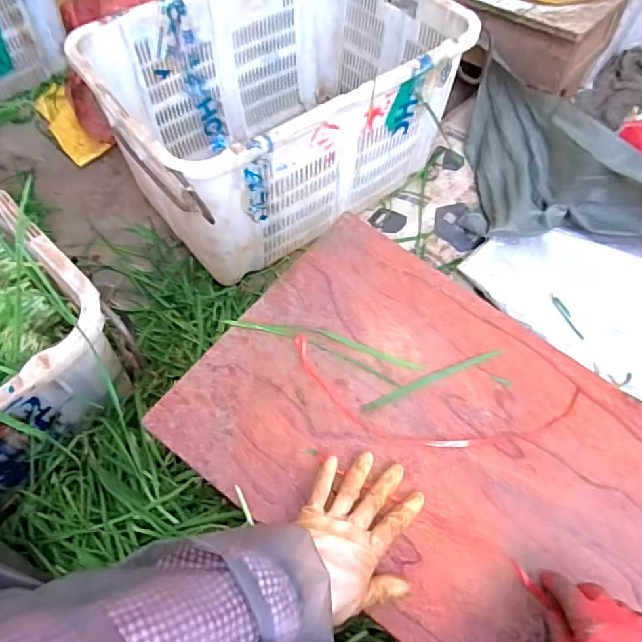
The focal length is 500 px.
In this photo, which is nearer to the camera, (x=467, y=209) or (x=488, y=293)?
(x=488, y=293)

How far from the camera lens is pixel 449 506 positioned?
52.7 centimetres

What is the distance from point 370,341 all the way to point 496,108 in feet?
3.02

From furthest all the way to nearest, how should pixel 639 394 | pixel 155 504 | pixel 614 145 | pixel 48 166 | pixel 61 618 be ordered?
pixel 48 166, pixel 614 145, pixel 639 394, pixel 155 504, pixel 61 618

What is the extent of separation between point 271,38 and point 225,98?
0.18m

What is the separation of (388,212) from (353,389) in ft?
2.29

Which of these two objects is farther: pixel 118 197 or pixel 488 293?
pixel 118 197

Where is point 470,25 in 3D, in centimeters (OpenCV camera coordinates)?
(28.5, -56.3, 98.9)

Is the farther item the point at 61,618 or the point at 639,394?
the point at 639,394

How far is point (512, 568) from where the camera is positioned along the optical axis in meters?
0.50

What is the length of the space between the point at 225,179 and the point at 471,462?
0.55m

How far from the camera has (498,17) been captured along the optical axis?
1177 millimetres

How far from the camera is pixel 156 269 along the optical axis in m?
1.10

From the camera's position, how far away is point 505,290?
1077mm

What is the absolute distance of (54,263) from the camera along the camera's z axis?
63.6 centimetres

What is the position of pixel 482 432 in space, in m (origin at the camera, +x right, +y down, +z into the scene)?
(0.183, 0.127, 0.569)

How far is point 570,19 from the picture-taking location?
3.729 ft

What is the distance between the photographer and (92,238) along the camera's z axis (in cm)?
113.4

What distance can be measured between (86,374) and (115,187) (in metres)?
0.71

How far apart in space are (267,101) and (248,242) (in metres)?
0.56

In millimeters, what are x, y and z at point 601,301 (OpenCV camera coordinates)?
(593, -40, 1081)

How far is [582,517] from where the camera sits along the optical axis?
1.746ft

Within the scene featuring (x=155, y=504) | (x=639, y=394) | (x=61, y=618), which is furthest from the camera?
(x=639, y=394)
